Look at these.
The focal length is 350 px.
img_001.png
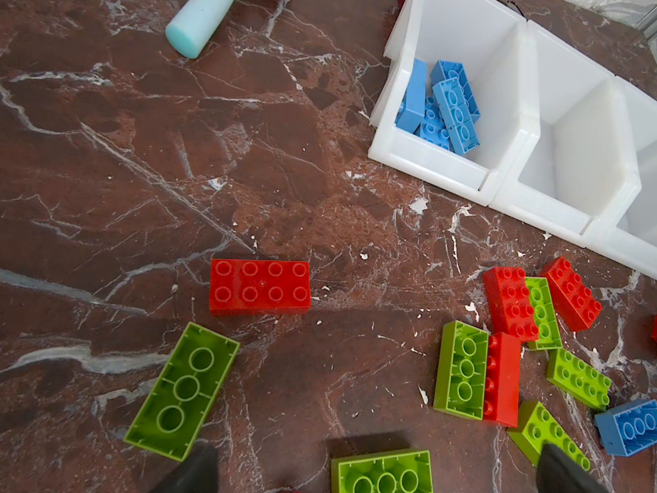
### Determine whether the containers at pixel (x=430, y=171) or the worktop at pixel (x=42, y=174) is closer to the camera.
The worktop.

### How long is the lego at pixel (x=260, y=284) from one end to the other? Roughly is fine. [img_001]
About 63mm.

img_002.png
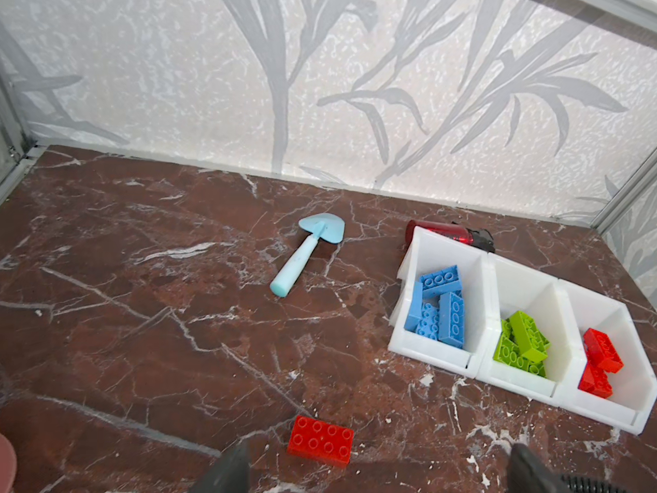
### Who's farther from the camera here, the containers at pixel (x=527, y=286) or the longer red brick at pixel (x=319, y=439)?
The containers lie farther out.

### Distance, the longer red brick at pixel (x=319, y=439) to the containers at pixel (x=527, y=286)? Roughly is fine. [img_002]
approx 388mm

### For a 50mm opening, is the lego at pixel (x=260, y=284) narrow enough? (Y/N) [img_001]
Y

